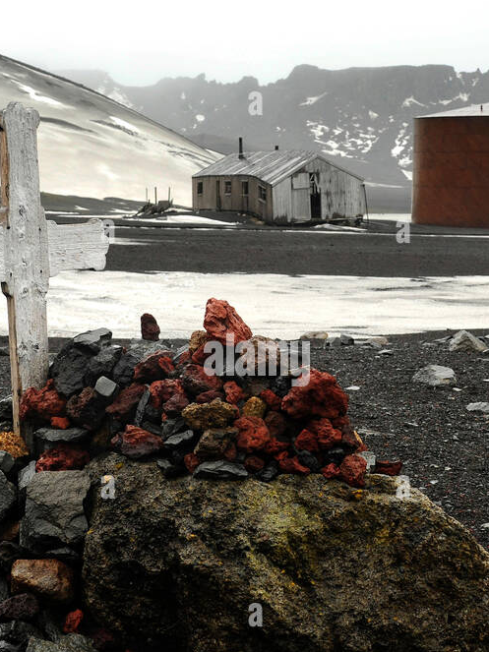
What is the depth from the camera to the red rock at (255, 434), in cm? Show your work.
Opposite edges: (249, 415), (249, 453)
True size across the line of sight ≈ 16.6 cm
Apparent size = 453 - 415 = 38 px
Focal length ≈ 900 px
Distance = focal length · true size / apparent size = 900 · 16.6 / 38 = 393.2 cm
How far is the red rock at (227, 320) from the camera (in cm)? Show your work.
Opposite edges: (203, 328), (250, 328)
True size across the line of sight ≈ 23.2 cm
Apparent size = 250 - 203 = 47 px
Distance = focal length · true size / apparent size = 900 · 23.2 / 47 = 444.3 cm
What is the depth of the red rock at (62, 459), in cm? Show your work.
Opposite edges: (36, 459), (89, 456)
True size across the line of sight ≈ 26.0 cm
Apparent size = √((89 - 36)² + (459 - 456)²) = 53 px
Distance = focal length · true size / apparent size = 900 · 26.0 / 53 = 441.5 cm
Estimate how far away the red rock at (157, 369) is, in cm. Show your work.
Opposite edges: (133, 378), (174, 364)
True size across the line of sight ≈ 22.0 cm
Apparent size = √((174 - 133)² + (378 - 364)²) = 43 px
Distance = focal length · true size / apparent size = 900 · 22.0 / 43 = 460.5 cm
